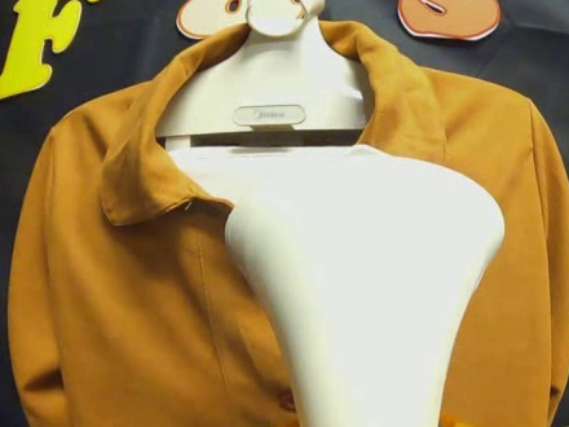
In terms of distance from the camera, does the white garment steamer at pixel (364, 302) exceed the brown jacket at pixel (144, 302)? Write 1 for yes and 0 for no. 0
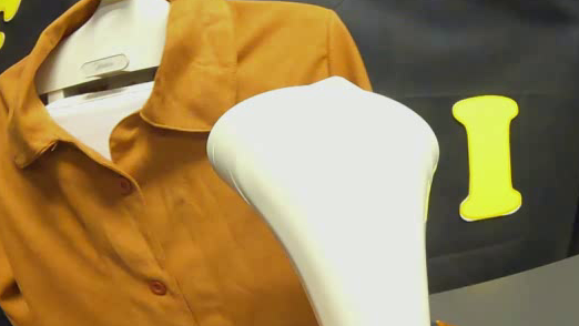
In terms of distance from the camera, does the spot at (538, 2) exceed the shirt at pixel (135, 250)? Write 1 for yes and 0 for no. 1
